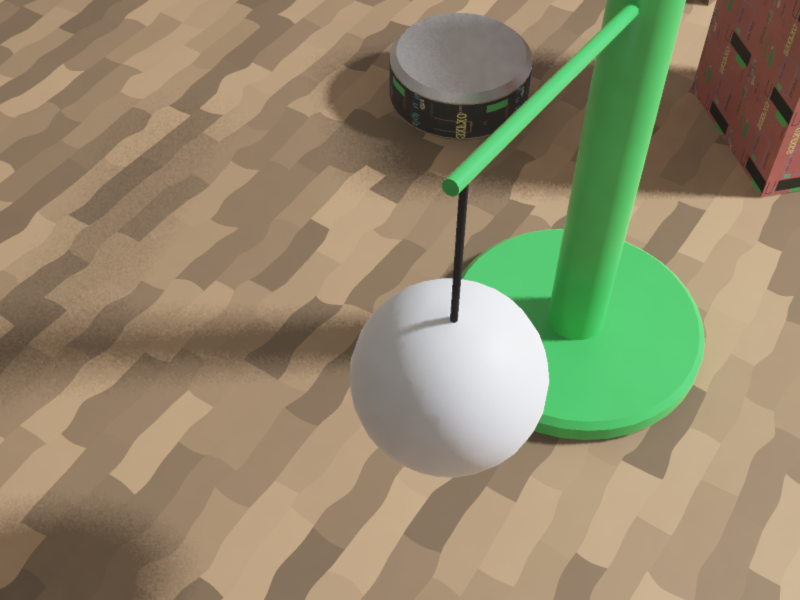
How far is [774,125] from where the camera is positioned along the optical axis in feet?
1.832

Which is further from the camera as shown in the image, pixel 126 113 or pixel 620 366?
pixel 126 113

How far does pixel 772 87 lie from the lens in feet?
1.817

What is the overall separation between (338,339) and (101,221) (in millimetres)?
156

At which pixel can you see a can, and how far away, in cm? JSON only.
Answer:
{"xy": [459, 75], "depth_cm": 59.9}

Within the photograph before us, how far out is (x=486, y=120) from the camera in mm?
602

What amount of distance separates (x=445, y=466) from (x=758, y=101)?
1.124ft

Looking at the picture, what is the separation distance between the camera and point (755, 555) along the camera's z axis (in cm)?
44.7

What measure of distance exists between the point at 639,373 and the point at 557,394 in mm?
42

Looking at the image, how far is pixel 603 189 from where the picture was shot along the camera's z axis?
1.397 feet

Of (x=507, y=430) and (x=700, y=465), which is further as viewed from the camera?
(x=700, y=465)

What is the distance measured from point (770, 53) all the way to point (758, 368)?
17.0cm

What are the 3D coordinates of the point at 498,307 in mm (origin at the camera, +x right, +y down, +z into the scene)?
(31, 2, 331)

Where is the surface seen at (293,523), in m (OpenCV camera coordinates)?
(-0.047, 0.098, 0.456)

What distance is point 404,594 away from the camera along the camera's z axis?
0.435m

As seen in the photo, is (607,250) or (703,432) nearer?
(607,250)

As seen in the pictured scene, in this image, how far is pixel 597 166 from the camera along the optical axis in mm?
418

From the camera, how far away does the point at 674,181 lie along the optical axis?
1.950ft
